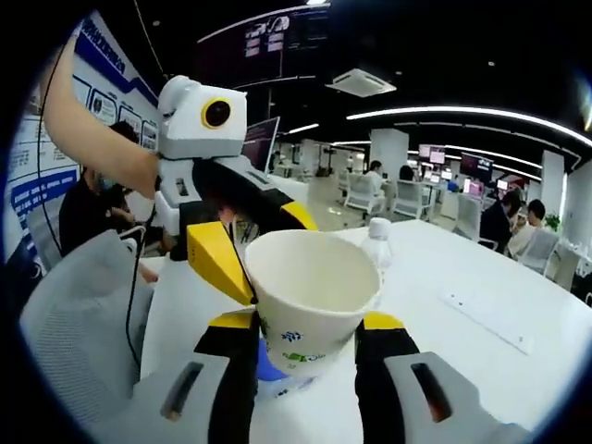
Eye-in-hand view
What's the camera's distance to the spot at (308,127), in meters? Digits only.
Answer:
5.07
Tell me: the spot at (302,136) or the spot at (265,186), which is nearer the camera?
Answer:
spot at (265,186)
What is the Euclidean distance between the spot at (316,279) and the spot at (265,186), in meters? Digits only.
Answer:
0.09
what depth is the spot at (437,160) at
Give it in meters. Digits only.
Answer:
2.68
Can you see whether the spot at (316,279) or the spot at (334,86) is farther from the camera?
Answer:
spot at (334,86)
how far away is the spot at (446,122) from the camera in this shot
Give it in meters. Digits only.
Answer:
3.63
